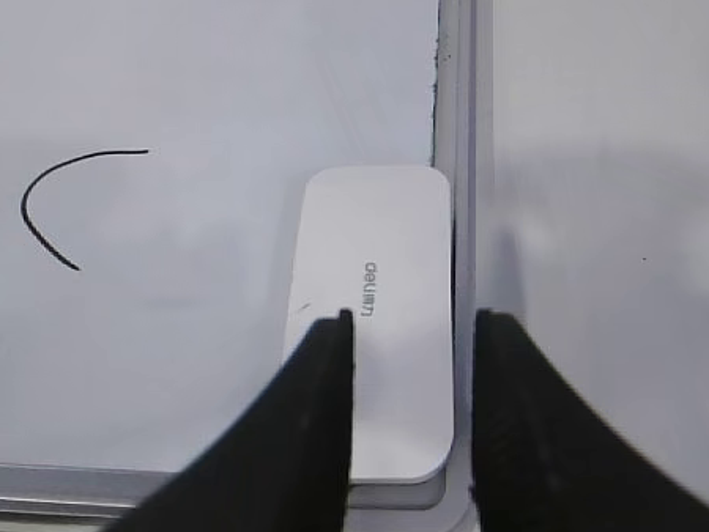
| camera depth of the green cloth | not visible |
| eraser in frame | Y |
